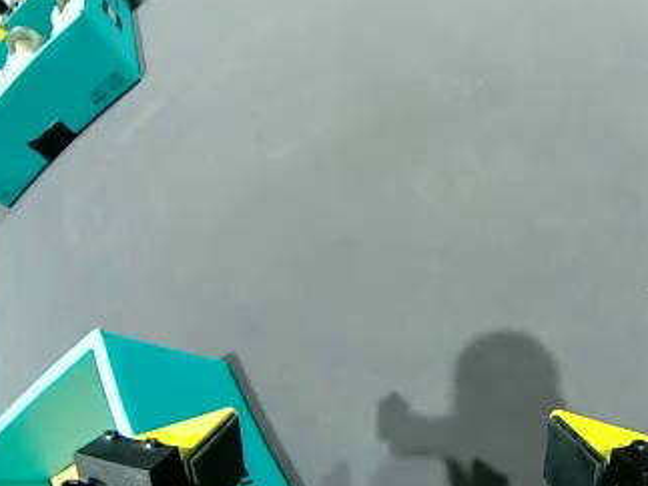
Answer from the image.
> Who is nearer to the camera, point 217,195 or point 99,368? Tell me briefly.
Of point 217,195 and point 99,368, the lower depth value goes to point 99,368.
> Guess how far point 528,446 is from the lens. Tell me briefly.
Point 528,446 is at a depth of 9.4 inches.
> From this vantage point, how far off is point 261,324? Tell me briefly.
In this image, the depth of point 261,324 is roughly 13.0 inches.
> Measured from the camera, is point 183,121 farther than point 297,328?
Yes
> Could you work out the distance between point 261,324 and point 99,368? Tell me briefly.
The straight-line distance between point 261,324 and point 99,368 is 6.0 inches.
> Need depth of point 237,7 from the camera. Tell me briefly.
From the viewpoint of this photo, point 237,7 is 19.9 inches away.
